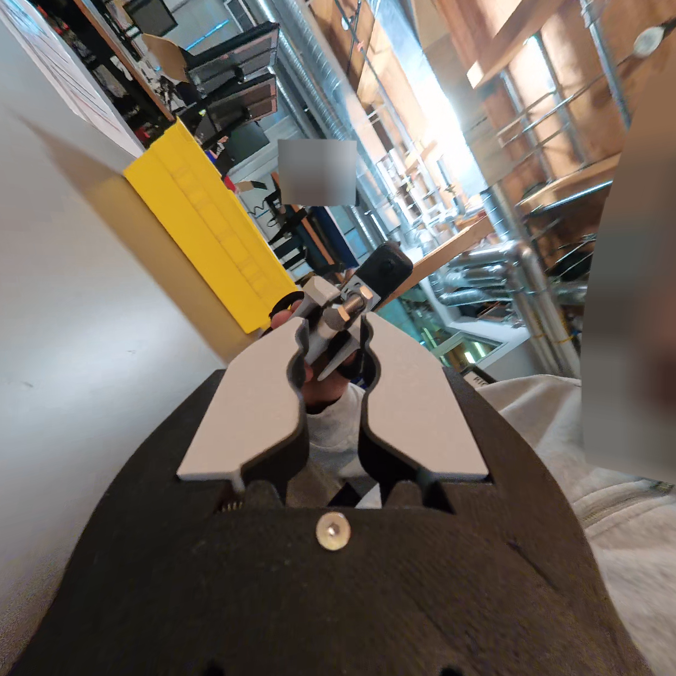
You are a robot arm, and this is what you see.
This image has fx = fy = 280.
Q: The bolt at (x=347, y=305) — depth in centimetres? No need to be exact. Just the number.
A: 17
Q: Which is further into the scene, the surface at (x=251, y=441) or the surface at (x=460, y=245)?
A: surface at (x=460, y=245)
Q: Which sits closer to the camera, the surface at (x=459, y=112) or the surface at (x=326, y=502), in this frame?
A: surface at (x=326, y=502)
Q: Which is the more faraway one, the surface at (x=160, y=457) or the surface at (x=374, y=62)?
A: surface at (x=374, y=62)
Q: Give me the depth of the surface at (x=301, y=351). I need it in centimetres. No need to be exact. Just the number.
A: 10
